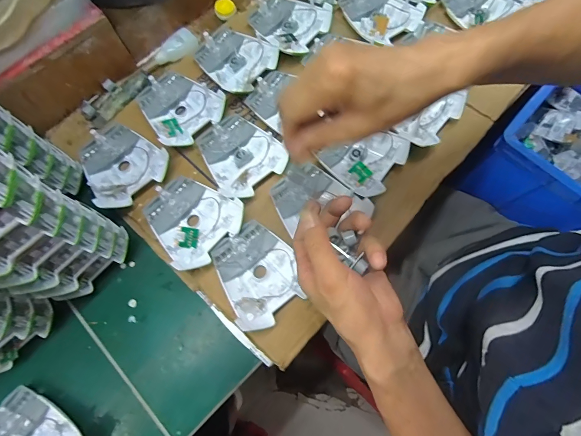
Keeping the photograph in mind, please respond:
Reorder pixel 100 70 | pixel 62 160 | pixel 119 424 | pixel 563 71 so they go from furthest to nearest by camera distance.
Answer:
pixel 100 70
pixel 62 160
pixel 119 424
pixel 563 71

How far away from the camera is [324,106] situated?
24.6 cm

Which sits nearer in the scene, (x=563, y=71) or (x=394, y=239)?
(x=563, y=71)

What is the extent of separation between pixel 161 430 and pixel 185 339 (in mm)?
91

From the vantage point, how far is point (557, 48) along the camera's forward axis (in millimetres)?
257

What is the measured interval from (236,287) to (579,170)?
734mm

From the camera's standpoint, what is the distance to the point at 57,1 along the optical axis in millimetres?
388

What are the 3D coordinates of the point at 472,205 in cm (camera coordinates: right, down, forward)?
(29.6, -2.0, 53.2)

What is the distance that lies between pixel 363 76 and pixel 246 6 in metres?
0.384

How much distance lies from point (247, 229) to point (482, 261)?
32.6cm

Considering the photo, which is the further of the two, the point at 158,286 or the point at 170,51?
the point at 170,51

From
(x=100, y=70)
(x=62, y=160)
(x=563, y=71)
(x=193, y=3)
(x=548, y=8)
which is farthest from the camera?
(x=193, y=3)

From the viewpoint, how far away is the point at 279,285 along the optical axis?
1.234 feet

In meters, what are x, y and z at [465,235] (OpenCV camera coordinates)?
(0.275, 0.028, 0.514)

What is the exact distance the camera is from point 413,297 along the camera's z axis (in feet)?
1.582

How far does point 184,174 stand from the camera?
429 millimetres

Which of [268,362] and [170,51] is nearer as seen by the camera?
[268,362]

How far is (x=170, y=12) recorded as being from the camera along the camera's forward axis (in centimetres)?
47.7

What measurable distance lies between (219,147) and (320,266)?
0.760ft

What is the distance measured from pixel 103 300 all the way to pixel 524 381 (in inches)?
17.03

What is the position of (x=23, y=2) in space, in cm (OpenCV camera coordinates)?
(-29.8, -24.0, 36.5)

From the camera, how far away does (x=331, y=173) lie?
40.8 cm

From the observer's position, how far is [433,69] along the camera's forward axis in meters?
0.236
